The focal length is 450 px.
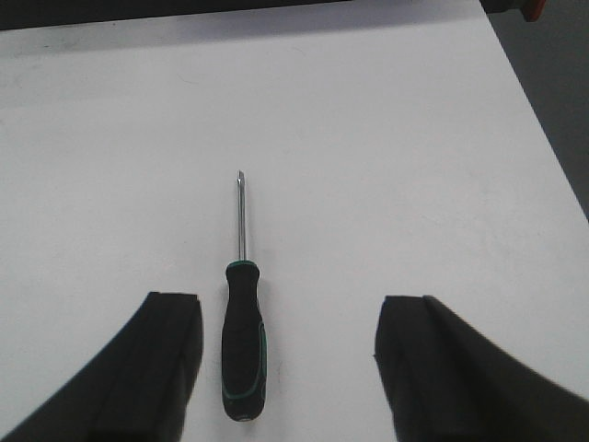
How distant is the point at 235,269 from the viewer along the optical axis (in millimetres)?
340

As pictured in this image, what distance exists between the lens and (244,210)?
1.298ft

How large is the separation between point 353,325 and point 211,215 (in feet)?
0.509

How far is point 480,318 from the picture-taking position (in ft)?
1.066

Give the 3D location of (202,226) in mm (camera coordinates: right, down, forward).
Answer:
(-79, 18, 391)

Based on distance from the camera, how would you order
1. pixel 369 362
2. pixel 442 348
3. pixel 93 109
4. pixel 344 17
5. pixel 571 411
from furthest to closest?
pixel 344 17 → pixel 93 109 → pixel 369 362 → pixel 442 348 → pixel 571 411

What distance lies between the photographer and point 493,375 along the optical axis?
7.7cm

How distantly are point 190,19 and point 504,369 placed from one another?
0.584 m

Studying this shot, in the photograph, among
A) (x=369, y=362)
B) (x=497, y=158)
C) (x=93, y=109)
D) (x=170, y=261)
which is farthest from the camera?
(x=93, y=109)

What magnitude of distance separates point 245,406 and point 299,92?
1.043ft

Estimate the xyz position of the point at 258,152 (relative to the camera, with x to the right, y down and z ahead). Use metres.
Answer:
(-0.034, -0.051, 0.436)

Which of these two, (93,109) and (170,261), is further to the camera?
(93,109)

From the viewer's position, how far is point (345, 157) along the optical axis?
42.4 centimetres

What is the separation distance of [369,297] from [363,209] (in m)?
0.081

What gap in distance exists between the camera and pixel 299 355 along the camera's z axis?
32.0 centimetres

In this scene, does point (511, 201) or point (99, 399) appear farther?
point (511, 201)

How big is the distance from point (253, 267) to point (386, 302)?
0.792 ft

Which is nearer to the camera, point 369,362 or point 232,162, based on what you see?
point 369,362

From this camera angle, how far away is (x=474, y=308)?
330 millimetres

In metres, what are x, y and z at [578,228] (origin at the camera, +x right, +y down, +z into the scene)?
(0.225, 0.018, 0.361)

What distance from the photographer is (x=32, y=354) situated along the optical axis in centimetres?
33.5

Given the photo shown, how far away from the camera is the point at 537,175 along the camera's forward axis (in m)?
0.394

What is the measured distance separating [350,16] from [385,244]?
32.0 centimetres
